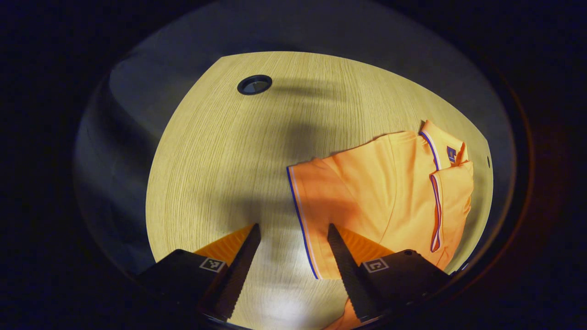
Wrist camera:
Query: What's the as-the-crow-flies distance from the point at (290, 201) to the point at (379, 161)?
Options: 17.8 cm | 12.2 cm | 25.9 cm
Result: 12.2 cm
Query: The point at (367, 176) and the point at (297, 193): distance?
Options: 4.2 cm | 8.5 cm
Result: 8.5 cm
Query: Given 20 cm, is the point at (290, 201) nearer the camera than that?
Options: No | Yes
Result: Yes
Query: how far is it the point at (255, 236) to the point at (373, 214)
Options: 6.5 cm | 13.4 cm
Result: 13.4 cm
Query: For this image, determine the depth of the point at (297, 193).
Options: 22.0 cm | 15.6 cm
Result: 15.6 cm
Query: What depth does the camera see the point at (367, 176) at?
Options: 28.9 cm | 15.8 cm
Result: 15.8 cm
